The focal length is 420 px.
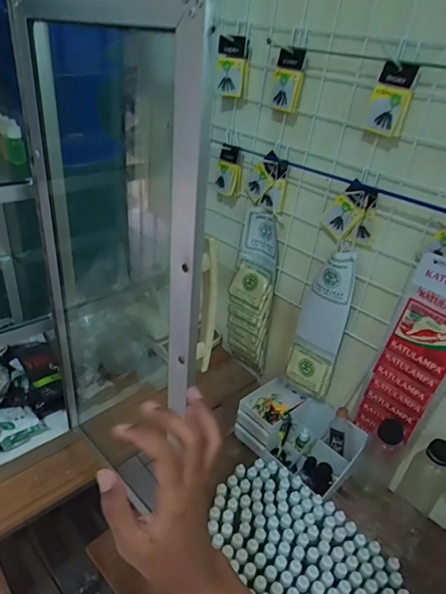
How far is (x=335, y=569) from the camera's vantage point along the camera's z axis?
0.65 metres

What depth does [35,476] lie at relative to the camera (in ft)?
2.26

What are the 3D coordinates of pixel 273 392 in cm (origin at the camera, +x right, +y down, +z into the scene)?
(10.9, 20.8, 91.6)

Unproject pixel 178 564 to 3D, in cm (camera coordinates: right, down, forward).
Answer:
(-3.5, 21.1, 33.2)

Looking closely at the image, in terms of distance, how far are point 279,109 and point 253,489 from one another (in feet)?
2.18

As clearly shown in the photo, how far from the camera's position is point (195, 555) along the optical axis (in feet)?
1.11

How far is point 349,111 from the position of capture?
0.66 m

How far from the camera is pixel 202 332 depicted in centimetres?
41.2

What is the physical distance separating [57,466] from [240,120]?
0.70m

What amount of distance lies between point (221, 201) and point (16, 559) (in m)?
0.93

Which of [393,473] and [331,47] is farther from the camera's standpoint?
[393,473]

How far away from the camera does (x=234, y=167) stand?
0.82 m

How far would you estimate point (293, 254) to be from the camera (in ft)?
2.68

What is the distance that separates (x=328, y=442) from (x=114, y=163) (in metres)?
0.72

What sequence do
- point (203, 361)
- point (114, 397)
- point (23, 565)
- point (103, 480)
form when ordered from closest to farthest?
point (103, 480) < point (203, 361) < point (114, 397) < point (23, 565)

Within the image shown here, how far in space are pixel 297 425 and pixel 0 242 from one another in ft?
2.23

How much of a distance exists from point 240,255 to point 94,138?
383mm

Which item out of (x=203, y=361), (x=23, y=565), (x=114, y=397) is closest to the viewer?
(x=203, y=361)

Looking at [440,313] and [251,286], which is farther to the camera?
[251,286]

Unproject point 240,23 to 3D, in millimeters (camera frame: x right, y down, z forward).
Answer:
(31, -478, 734)

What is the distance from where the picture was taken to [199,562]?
1.118ft

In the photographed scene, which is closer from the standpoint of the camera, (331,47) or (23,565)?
(331,47)

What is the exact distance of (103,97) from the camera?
813 mm
